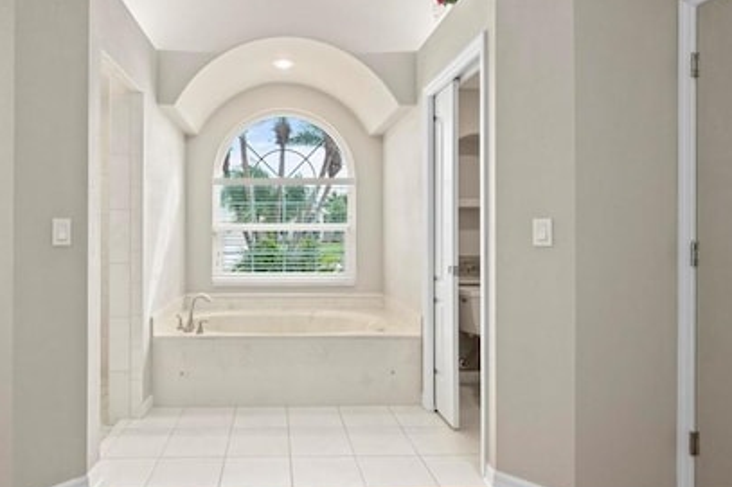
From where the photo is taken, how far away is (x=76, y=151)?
8.17 feet

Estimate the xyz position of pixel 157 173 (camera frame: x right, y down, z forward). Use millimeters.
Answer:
(-1540, -517, 4225)

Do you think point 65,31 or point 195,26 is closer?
point 65,31

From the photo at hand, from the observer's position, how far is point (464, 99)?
5.03 meters

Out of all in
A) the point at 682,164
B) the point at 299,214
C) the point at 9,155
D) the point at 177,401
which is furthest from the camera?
the point at 299,214

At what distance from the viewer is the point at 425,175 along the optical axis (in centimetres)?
414

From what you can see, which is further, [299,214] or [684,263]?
[299,214]

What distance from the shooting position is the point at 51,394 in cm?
243

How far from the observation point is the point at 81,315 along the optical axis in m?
2.54

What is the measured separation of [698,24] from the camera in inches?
104

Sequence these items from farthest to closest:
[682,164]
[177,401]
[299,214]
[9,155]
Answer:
[299,214], [177,401], [682,164], [9,155]

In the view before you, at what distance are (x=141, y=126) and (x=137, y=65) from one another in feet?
1.26

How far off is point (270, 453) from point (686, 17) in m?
2.82

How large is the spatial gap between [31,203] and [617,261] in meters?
2.48

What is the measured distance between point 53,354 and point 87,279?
358mm

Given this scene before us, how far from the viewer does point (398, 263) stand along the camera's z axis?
206 inches

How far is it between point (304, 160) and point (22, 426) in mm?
3922

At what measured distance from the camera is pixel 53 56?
2.40 meters

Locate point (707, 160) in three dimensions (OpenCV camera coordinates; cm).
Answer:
(136, -34, 262)

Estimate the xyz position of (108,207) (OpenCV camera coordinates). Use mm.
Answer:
(-1642, -229, 3618)

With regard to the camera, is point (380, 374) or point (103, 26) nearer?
point (103, 26)

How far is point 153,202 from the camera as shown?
4.10m

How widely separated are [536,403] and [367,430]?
1.25 meters
